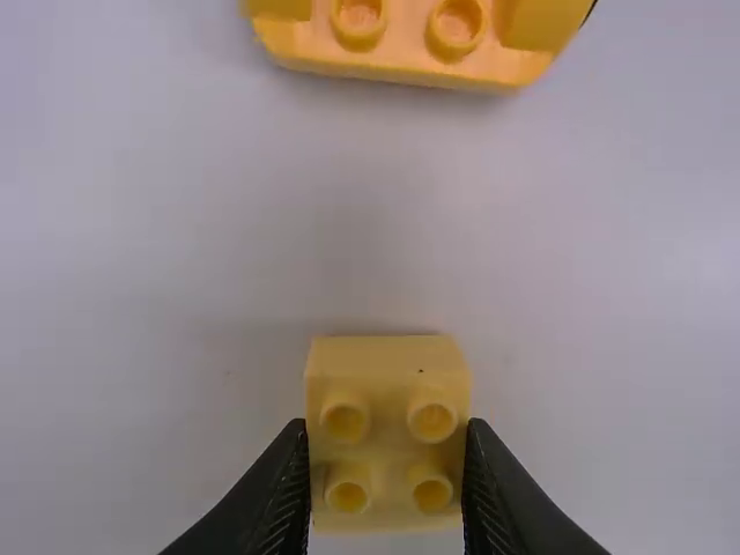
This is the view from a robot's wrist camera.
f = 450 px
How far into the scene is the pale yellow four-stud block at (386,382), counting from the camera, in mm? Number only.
83

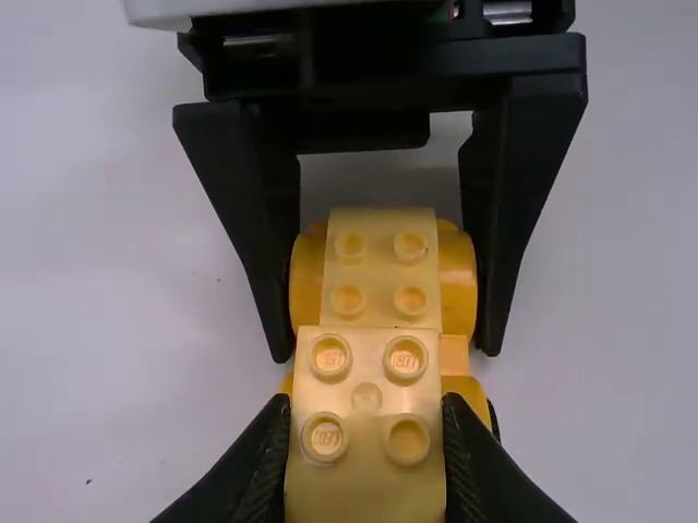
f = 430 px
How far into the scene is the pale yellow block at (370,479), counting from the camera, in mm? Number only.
82

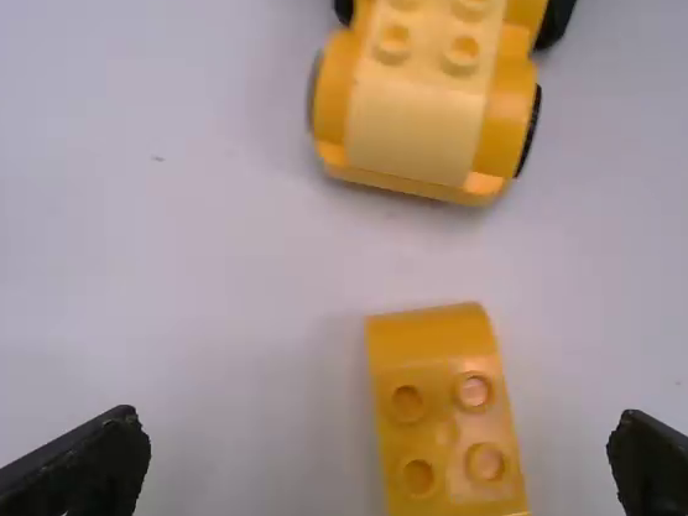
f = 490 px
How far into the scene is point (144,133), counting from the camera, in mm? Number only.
159

